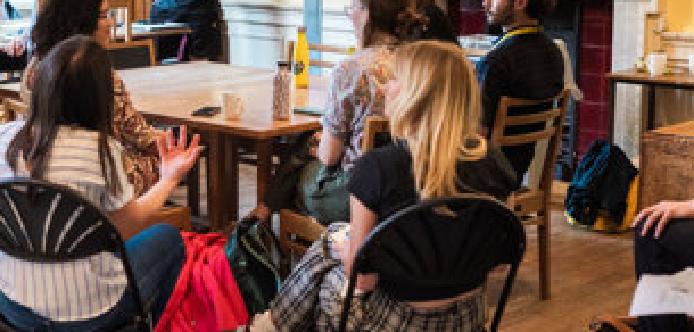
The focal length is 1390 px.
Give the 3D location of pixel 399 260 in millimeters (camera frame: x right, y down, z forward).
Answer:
(109, 198, 2937)

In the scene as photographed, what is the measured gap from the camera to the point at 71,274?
118 inches

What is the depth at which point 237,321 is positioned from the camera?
3.92 metres

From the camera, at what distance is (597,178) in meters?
5.87

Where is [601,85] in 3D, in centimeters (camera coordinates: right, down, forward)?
(125, -40, 699)

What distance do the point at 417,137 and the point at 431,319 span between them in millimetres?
394

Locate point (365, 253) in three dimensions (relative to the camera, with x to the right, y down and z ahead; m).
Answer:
(0.04, 0.18, 2.90)

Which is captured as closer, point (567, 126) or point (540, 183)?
point (540, 183)

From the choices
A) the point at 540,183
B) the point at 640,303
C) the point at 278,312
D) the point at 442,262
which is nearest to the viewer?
the point at 640,303

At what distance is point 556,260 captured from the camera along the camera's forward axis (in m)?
5.37

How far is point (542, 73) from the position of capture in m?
4.64

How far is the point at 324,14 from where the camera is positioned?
7.92m

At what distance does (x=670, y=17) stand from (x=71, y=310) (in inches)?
166

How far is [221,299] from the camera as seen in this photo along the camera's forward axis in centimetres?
394

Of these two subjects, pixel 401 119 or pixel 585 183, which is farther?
pixel 585 183

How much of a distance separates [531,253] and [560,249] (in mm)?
161

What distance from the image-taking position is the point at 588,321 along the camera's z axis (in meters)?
4.57

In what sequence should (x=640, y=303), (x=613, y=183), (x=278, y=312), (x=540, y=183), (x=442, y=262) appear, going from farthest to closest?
(x=613, y=183) → (x=540, y=183) → (x=278, y=312) → (x=442, y=262) → (x=640, y=303)

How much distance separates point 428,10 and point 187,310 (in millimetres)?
1660

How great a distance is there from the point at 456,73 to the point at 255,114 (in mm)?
1849

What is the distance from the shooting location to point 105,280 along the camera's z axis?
120 inches

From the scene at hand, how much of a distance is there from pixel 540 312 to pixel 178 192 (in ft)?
7.34

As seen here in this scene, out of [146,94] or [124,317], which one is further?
[146,94]
